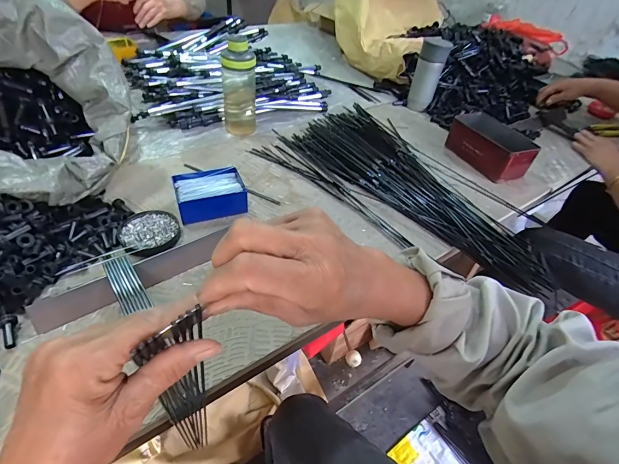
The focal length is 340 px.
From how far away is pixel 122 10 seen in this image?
138.6 cm

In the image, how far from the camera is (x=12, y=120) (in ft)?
1.852

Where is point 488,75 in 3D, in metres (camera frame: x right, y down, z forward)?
(0.594, -0.522, 1.142)

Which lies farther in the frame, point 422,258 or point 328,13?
point 328,13

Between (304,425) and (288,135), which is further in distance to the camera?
(288,135)

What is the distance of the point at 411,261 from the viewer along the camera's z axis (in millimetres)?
303

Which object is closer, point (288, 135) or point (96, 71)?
point (96, 71)

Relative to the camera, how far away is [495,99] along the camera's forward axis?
1050mm

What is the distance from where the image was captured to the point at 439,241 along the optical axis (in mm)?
579

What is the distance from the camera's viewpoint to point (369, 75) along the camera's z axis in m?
1.181

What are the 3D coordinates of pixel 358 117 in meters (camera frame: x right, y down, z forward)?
(0.126, -0.296, 0.888)

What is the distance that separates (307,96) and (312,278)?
82.3 centimetres

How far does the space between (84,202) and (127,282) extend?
20.9 centimetres

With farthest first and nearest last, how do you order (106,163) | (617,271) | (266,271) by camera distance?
(617,271) > (106,163) > (266,271)

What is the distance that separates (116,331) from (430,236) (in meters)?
0.512

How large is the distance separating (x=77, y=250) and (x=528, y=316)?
21.64 inches

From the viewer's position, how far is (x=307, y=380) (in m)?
1.209

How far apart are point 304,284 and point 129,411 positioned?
0.112 metres

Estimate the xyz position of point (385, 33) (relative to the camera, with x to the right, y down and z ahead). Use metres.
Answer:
(0.291, -0.755, 1.306)

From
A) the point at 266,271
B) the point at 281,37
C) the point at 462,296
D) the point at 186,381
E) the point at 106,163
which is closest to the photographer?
the point at 266,271

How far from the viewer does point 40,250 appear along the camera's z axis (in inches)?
17.72

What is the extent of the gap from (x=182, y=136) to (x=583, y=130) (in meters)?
1.039

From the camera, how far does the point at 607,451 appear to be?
215 millimetres
